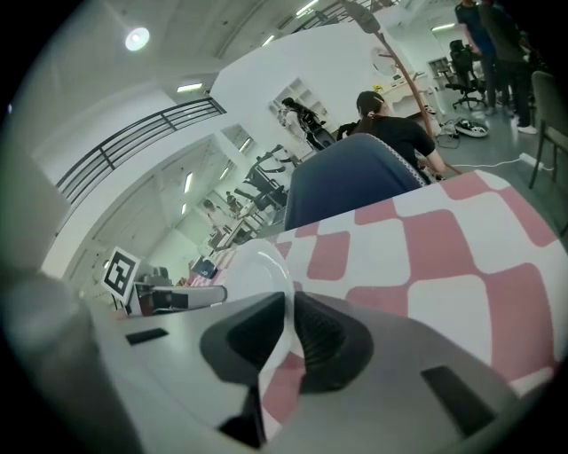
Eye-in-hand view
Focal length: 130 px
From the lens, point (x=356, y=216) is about 21 centimeters away.
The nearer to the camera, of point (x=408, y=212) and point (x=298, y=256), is point (x=408, y=212).
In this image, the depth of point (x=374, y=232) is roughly 16 centimeters.
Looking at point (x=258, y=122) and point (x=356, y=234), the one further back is point (x=258, y=122).
